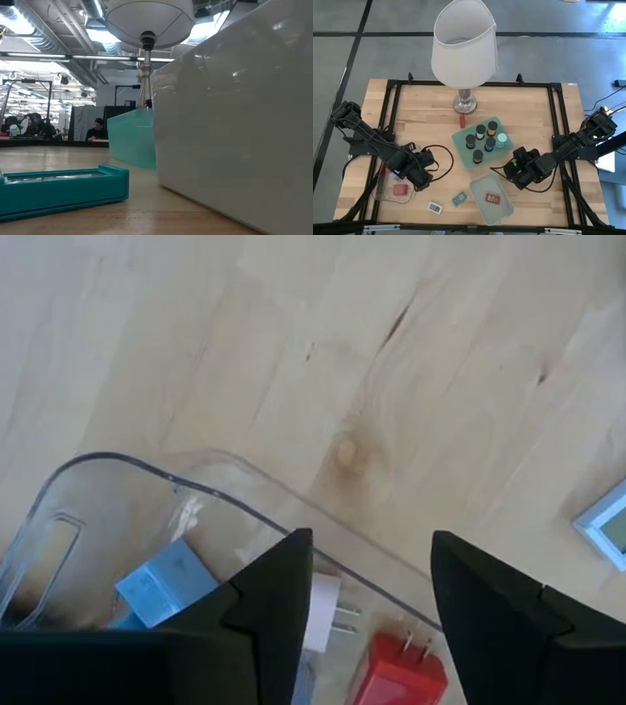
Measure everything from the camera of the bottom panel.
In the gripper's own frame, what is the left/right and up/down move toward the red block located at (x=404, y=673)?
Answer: Right by 3.2 centimetres and down by 13.5 centimetres.
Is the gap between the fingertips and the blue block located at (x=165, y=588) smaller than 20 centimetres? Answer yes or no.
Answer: Yes.
